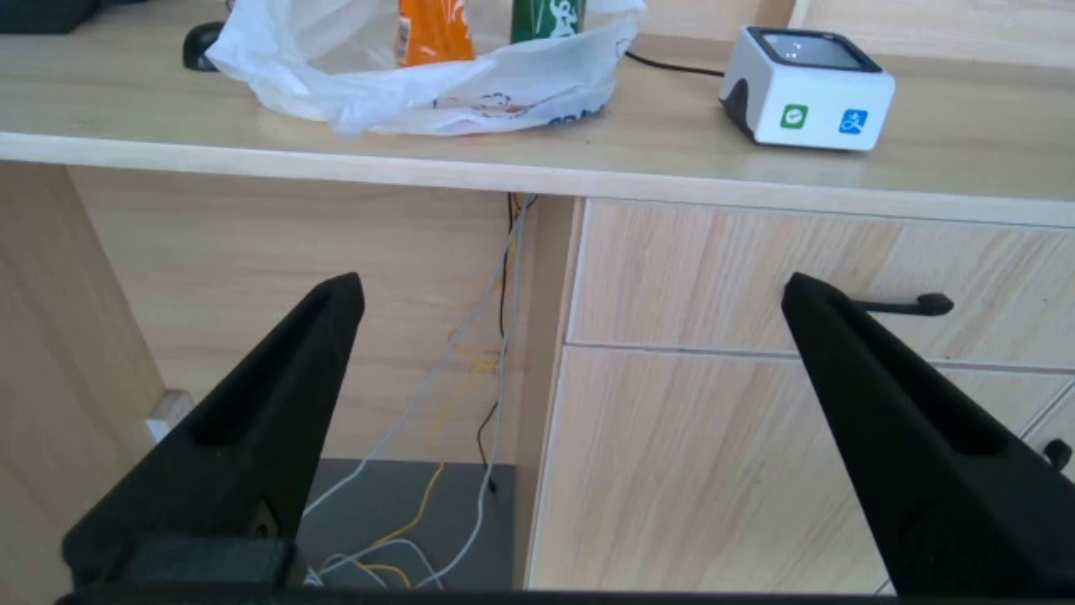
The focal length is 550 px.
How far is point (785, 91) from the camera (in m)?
0.400
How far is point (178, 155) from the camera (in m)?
0.376
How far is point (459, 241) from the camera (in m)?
0.914
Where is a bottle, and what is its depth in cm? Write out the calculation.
Pixel: (434, 31)
Opposite edges: (398, 33), (469, 33)
Apparent span = 469 - 398 = 71 px
Physical span ≈ 5.9 cm
Distance = focal length × physical span / apparent span = 550 × 5.9 / 71 = 45.7 cm
